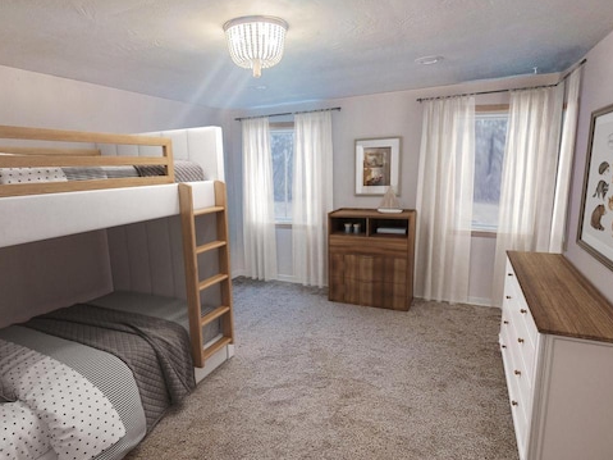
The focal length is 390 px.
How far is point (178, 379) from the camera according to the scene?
2.35 metres

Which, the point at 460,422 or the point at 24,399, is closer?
the point at 24,399

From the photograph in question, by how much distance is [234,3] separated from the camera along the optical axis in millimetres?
1828

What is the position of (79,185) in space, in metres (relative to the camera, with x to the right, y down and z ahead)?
(-1.11, -0.22, 1.85)

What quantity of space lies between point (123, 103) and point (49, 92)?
2.38ft

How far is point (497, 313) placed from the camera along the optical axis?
3991 mm

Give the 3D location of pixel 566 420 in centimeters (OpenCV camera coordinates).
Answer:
(109, 81, 173)

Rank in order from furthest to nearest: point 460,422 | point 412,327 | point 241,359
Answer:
point 412,327
point 241,359
point 460,422

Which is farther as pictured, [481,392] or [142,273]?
[142,273]

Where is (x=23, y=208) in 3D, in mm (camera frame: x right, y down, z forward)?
(-1191, -91, 1557)

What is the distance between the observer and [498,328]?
3.64 meters

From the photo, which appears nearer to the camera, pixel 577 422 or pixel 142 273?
pixel 577 422

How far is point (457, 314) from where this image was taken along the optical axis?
13.0 ft

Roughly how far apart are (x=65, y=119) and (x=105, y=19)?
1463mm

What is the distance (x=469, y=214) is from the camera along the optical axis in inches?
162

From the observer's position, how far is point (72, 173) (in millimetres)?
2006

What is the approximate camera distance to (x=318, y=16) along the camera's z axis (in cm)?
205

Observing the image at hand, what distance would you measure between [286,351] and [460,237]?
2.19m

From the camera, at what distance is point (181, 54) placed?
2561 mm

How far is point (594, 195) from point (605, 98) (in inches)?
22.6

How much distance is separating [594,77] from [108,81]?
350cm

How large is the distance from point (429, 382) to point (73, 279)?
2917 millimetres

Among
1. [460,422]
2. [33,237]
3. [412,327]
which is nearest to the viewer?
[33,237]
